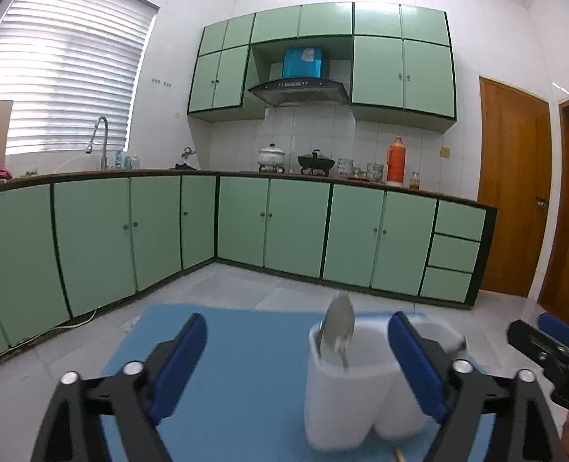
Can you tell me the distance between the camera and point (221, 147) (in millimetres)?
2590

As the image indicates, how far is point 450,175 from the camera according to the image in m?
1.811

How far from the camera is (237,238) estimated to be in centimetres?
205.5

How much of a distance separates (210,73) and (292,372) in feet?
8.249

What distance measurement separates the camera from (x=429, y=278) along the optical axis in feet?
5.016

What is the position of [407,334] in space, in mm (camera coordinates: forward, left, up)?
(83, -47, -39)

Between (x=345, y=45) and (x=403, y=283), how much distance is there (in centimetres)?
197.1

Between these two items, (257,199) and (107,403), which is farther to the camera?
(257,199)

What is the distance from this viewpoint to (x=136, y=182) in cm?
126.6

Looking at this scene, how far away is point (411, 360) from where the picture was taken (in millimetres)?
76

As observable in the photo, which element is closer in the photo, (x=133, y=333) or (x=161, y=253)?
(x=133, y=333)

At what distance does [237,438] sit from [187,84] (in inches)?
105.04

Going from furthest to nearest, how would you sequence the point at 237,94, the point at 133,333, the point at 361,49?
the point at 237,94, the point at 361,49, the point at 133,333

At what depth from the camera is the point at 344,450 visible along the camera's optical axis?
18.0 cm

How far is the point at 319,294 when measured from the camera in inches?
66.95

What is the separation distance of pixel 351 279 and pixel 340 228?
38.3 centimetres

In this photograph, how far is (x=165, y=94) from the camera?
6.137 ft

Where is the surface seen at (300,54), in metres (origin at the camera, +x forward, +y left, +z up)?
(1.825, -0.115, 1.542)

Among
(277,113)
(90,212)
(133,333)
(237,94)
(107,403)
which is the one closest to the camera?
(107,403)

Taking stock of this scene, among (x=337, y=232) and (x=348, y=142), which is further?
(x=348, y=142)

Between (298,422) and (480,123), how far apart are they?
2502 millimetres

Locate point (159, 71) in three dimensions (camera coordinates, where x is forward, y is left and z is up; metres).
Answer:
(1.721, 1.117, 1.423)

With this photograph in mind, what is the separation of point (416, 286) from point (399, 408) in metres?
1.634
